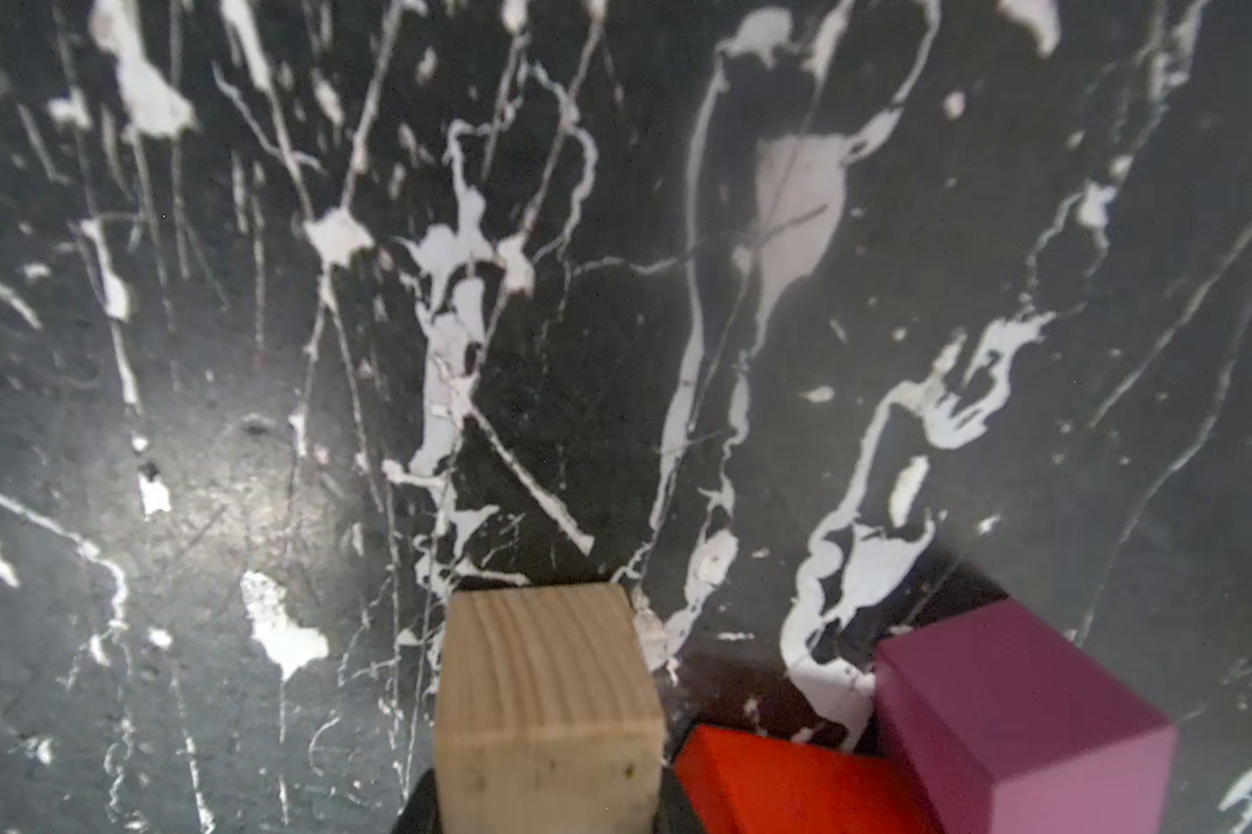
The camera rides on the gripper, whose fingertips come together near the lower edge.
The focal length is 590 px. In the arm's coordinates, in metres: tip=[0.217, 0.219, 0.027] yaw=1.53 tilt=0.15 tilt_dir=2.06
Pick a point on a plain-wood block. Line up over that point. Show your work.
Plain-wood block: pixel (547, 729)
Going straight down, the gripper lands at: (590, 803)
Gap right in the picture ≈ -0.008 m
Gap up in the picture ≈ 0.027 m
Picture right, in the arm's axes = (cos(yaw), sin(yaw)) = (cos(1.53), sin(1.53)) = (0.041, 0.999)
Picture up, in the arm's axes = (-sin(yaw), cos(yaw)) = (-0.999, 0.041)
Move = gap right × picture right + gap up × picture up = -0.008 × (0.041, 0.999) + 0.027 × (-0.999, 0.041) = (-0.027, -0.007) m
Target = tip + move = (0.217, 0.219) + (-0.027, -0.007) = (0.190, 0.212) m
Length of the move = √((-0.027)² + (-0.007)²) = 0.028 m
Lined up before the move (within 0.02 m)? 0.028 ≥ 0.02, so no
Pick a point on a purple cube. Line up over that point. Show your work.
Purple cube: pixel (1023, 742)
Going straight down, the gripper lands at: (590, 803)
Gap right in the picture ≈ 0.067 m
Gap up in the picture ≈ 0.013 m
Picture right, in the arm's axes = (cos(yaw), sin(yaw)) = (cos(1.53), sin(1.53)) = (0.041, 0.999)
Picture up, in the arm's axes = (-sin(yaw), cos(yaw)) = (-0.999, 0.041)
Move = gap right × picture right + gap up × picture up = 0.067 × (0.041, 0.999) + 0.013 × (-0.999, 0.041) = (-0.010, 0.067) m
Target = tip + move = (0.217, 0.219) + (-0.010, 0.067) = (0.207, 0.286) m
Length of the move = √((-0.010)² + 0.067²) = 0.068 m
Lined up before the move (within 0.02 m)? 0.068 ≥ 0.02, so no
